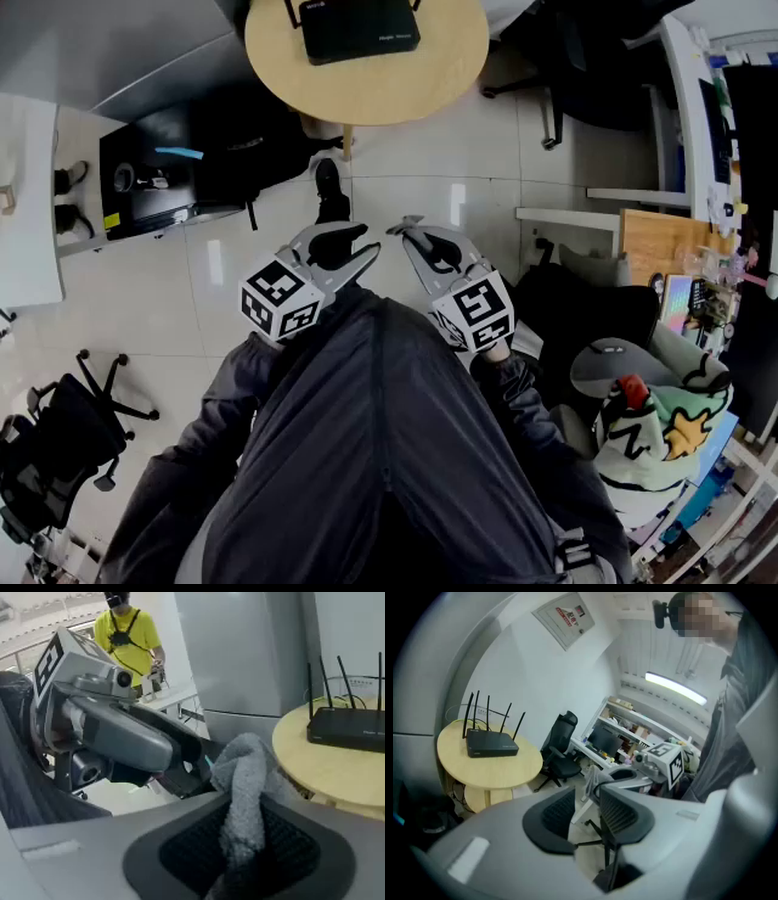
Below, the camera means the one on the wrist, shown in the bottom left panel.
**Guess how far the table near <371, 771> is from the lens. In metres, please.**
0.28

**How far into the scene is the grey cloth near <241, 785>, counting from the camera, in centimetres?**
10

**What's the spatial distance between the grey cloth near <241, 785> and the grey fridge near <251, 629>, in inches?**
27

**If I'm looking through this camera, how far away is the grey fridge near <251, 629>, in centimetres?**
57

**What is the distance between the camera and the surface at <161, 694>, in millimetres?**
1294

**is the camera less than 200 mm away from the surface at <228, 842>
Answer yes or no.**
yes

